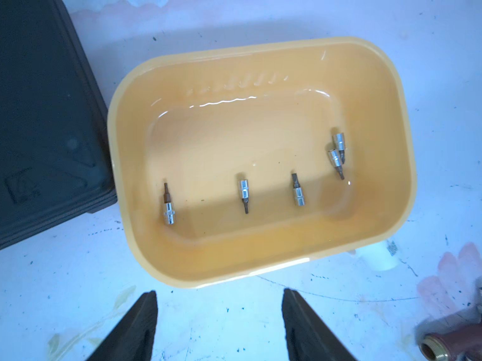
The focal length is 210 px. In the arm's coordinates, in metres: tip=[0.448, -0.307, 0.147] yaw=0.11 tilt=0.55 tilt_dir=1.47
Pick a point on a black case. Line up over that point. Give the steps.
Black case: at (16, 170)
Going straight down, the gripper lands at: (204, 246)
Error right in the image ≈ -0.130 m
Error up in the image ≈ 0.063 m
Image right, in the arm's axes = (cos(yaw), sin(yaw)) = (cos(0.11), sin(0.11)) = (0.994, 0.110)
Image up, in the arm's axes = (-sin(yaw), cos(yaw)) = (-0.110, 0.994)
Move = error right × image right + error up × image up = -0.130 × (0.994, 0.110) + 0.063 × (-0.110, 0.994) = (-0.136, 0.048) m
New position = tip + move = (0.448, -0.307) + (-0.136, 0.048) = (0.312, -0.259) m
Length of the move = √((-0.136)² + 0.048²) = 0.144 m
Lined up before moving (within 0.02 m)? 0.144 ≥ 0.02, so no
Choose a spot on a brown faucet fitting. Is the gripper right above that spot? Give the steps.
Brown faucet fitting: at (447, 343)
Going straight down, the gripper lands at: (204, 246)
Error right in the image ≈ 0.271 m
Error up in the image ≈ -0.108 m
Image right, in the arm's axes = (cos(yaw), sin(yaw)) = (cos(0.11), sin(0.11)) = (0.994, 0.110)
Image up, in the arm's axes = (-sin(yaw), cos(yaw)) = (-0.110, 0.994)
Move = error right × image right + error up × image up = 0.271 × (0.994, 0.110) + (-0.108) × (-0.110, 0.994) = (0.281, -0.078) m
New position = tip + move = (0.448, -0.307) + (0.281, -0.078) = (0.729, -0.385) m
Length of the move = √(0.281² + (-0.078)²) = 0.292 m
Lined up (within 0.02 m)? 0.292 ≥ 0.02, so no
